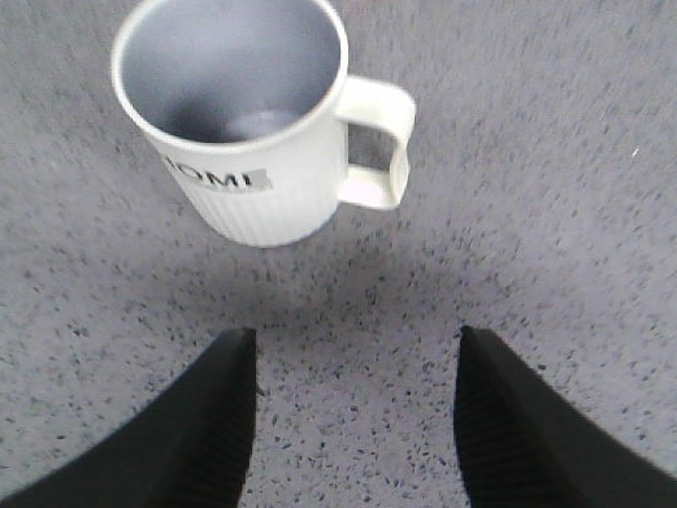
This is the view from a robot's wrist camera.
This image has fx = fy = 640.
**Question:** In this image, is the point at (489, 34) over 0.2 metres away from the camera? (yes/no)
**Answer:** Yes.

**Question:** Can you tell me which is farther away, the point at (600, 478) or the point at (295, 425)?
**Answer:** the point at (295, 425)

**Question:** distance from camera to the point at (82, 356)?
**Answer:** Maybe 0.28 metres.

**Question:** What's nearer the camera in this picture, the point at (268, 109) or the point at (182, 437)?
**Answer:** That's the point at (182, 437).

